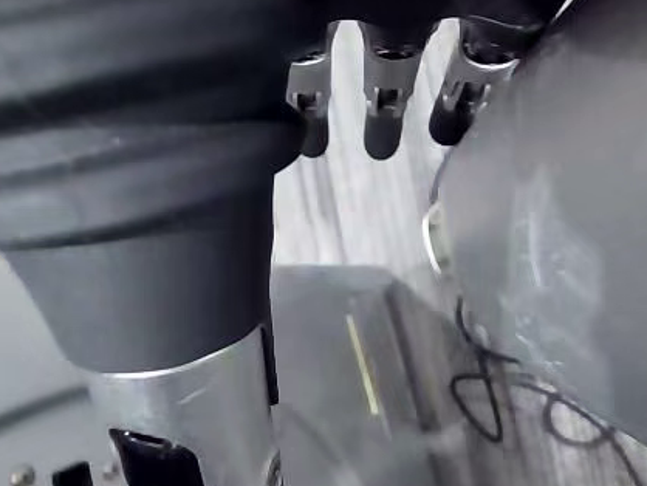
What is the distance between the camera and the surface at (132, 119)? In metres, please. 0.053m
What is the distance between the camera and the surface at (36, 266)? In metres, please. 0.061m
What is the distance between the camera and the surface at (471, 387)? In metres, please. 0.524m
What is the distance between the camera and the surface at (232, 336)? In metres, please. 0.066m
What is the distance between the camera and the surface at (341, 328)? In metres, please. 0.421m
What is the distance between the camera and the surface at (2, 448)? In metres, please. 0.155m
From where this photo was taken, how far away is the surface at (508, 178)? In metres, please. 0.121m
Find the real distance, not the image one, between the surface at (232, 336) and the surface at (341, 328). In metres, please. 0.362m
